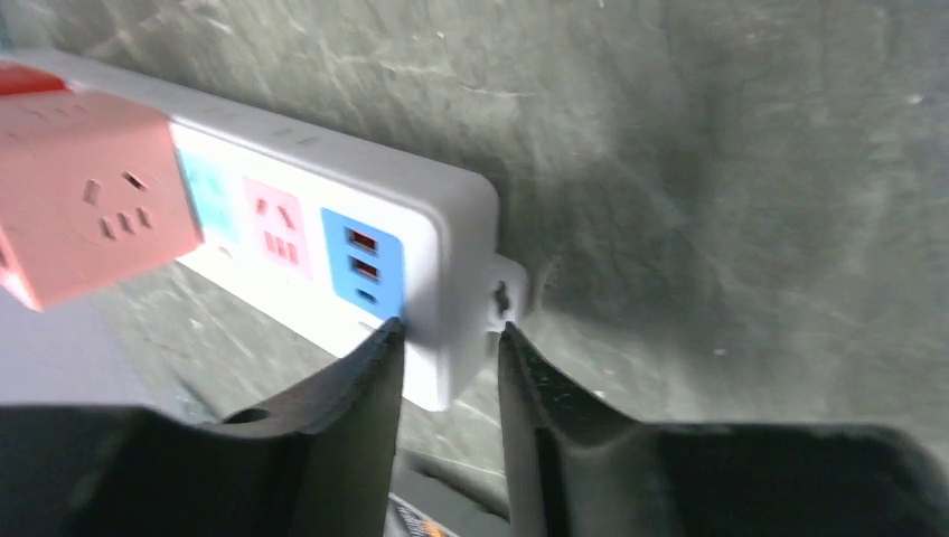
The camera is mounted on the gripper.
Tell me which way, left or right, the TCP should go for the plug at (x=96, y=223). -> left
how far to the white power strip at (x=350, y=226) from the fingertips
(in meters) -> 0.043 m
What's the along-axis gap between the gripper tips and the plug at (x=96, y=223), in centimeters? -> 3.7 cm
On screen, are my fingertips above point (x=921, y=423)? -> yes
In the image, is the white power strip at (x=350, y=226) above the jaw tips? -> yes
